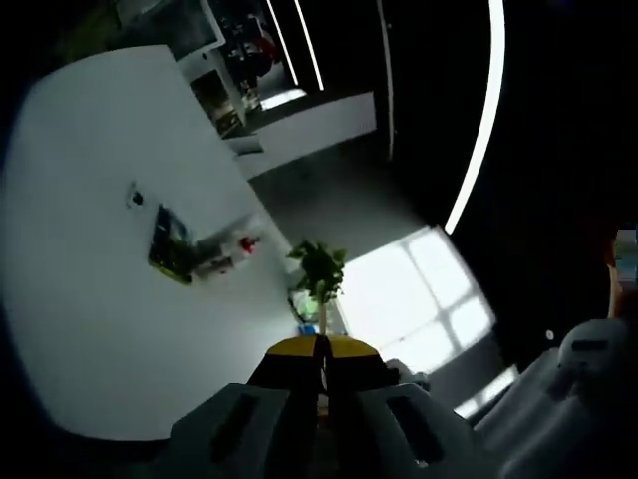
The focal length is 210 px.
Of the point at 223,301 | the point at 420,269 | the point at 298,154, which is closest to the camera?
the point at 223,301

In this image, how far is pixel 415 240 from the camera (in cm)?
273.5

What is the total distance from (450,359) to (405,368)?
2.457m

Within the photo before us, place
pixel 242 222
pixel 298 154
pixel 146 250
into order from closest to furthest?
pixel 146 250 < pixel 242 222 < pixel 298 154

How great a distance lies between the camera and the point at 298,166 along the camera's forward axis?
3705 millimetres

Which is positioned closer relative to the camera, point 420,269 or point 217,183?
point 217,183

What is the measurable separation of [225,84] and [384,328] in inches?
130.57

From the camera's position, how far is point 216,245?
0.395 meters

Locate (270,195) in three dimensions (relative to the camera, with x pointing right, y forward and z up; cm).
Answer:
(-88.1, 345.7, 75.0)

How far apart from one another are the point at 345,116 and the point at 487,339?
3578 millimetres

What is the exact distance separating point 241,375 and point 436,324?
2.433 metres

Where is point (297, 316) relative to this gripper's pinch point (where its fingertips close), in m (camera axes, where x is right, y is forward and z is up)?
(-0.130, 0.936, -0.357)

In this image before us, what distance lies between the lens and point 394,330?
221.2 centimetres

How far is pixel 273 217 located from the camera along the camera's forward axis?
3.230m

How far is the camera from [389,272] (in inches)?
101.97

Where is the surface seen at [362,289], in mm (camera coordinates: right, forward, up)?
(491, 2547, -624)

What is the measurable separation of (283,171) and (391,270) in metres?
2.546

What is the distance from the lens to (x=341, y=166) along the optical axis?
3.546 m

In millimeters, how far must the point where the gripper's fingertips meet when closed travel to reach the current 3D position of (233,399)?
80

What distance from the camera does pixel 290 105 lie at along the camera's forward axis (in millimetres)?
2614

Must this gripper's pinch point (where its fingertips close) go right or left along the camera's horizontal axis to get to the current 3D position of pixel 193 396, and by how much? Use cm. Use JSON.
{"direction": "left", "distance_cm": 19.8}

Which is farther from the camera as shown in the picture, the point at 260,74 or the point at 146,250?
the point at 260,74

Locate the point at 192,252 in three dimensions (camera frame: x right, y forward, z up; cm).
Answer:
(-28.1, 39.6, -2.9)

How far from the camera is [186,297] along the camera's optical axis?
0.331 metres

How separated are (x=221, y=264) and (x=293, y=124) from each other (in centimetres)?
266.9

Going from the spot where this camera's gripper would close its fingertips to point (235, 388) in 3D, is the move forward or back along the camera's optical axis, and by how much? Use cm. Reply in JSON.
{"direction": "back", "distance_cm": 6.9}
